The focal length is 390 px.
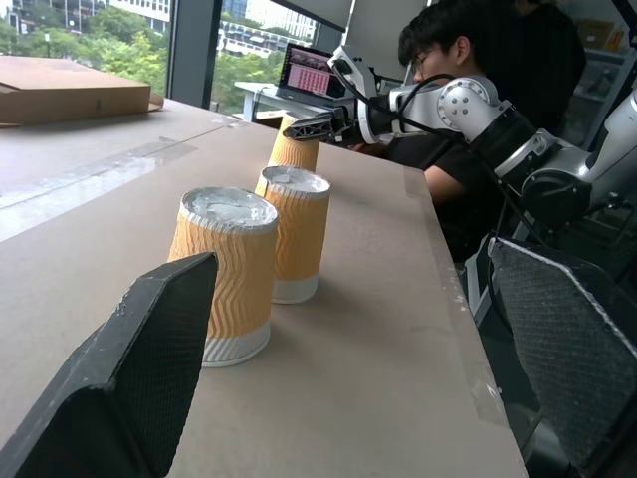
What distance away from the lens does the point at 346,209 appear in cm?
47.2

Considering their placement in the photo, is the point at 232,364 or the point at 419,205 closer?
the point at 232,364

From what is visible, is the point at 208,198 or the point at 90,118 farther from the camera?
the point at 90,118

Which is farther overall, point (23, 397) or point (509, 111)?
point (509, 111)

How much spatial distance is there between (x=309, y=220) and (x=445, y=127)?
0.249 m

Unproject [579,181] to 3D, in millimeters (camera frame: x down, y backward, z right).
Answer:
(-54, -370, 245)

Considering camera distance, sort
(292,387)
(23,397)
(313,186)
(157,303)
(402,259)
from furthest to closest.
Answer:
(402,259), (313,186), (292,387), (23,397), (157,303)

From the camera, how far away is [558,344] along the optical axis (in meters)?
0.071

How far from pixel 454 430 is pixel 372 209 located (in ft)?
1.032

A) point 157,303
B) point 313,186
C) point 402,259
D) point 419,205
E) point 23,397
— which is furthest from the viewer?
point 419,205

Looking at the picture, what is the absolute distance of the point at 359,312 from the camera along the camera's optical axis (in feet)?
0.966

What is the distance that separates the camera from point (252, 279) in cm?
20.7

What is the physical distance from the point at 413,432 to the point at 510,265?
14.7 centimetres

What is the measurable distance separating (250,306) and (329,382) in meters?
0.063

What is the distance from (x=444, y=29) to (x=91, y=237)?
2.982 ft

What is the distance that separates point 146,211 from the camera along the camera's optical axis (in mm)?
352

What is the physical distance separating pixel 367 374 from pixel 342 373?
0.016 meters

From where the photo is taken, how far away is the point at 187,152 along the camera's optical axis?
1.695ft

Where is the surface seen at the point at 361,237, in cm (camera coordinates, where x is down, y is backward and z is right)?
(-0.2, -41.2, 4.4)

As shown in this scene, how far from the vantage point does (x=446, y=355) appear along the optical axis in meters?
0.271

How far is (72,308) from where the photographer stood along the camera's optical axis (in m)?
0.224

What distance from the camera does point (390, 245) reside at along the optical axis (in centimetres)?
41.0

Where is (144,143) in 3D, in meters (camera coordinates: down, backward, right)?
(-0.124, -0.509, -0.226)
